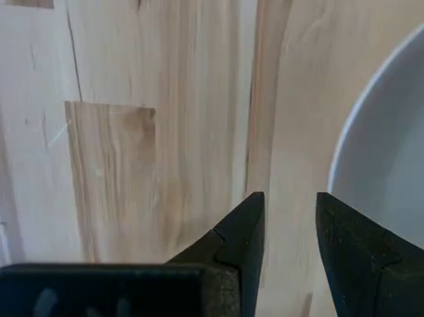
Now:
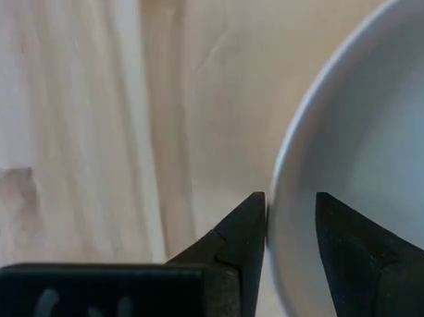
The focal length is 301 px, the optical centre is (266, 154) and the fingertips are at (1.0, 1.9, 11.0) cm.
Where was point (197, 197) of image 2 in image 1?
[276, 154]
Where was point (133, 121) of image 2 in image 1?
[238, 79]
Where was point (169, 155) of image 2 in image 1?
[261, 113]
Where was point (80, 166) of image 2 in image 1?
[190, 112]
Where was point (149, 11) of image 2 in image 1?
out of view
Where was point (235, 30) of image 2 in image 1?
[330, 15]
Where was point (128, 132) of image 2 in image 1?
[232, 87]
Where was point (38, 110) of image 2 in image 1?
[168, 63]
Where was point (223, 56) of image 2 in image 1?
[317, 36]
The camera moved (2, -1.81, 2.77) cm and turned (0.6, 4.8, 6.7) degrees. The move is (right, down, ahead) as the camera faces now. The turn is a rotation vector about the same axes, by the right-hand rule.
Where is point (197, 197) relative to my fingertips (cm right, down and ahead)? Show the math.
In image 1: (276, 154)
Lens distortion: small
Corrected for the turn = (276, 154) rotated by (-0.6, -4.8, -6.7) degrees = (251, 157)
Shift in x = 251 − 197 = 54 px
Pixels from centre = 251 − 266 = -15 px
Depth = (focal length × move right − pixels from centre × move ahead) / shift = (301 × 2 − (-15) × 2.77) / 54 = (602 − (-41.55)) / 54 = 643.55 / 54 = 11.9 cm
Right of the camera = (x − centre x) × depth / focal length = (197 − 266) × 11.9 / 301 = -2.7 cm
Down from the camera = (y − centre y) × depth / focal length = (197 − 154) × 11.9 / 301 = 1.7 cm
Offset = (right, down, depth) − fingertips = (-2.7, 1.7, 11.9) − (1.0, 1.9, 11.0) = (-3.7, -0.2, 0.9) cm
If I closed now, would that point be between the fingertips? maybe
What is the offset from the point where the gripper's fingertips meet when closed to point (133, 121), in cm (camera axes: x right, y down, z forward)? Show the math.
In image 1: (238, 79)
Lens distortion: small
Corrected for the turn = (238, 79) rotated by (-0.6, -4.8, -6.7) degrees = (204, 87)
Shift in x = 204 − 133 = 71 px
Pixels from centre = 204 − 266 = -62 px
Depth = (focal length × move right − pixels from centre × move ahead) / shift = (301 × 2 − (-62) × 2.77) / 71 = (602 − (-171.74)) / 71 = 773.74 / 71 = 10.9 cm
Right of the camera = (x − centre x) × depth / focal length = (133 − 266) × 10.9 / 301 = -4.8 cm
Down from the camera = (y − centre y) × depth / focal length = (121 − 154) × 10.9 / 301 = -1.2 cm
Offset = (right, down, depth) − fingertips = (-4.8, -1.2, 10.9) − (1.0, 1.9, 11.0) = (-5.8, -3.1, -0.1) cm
If I closed now, would that point be between the fingertips? no
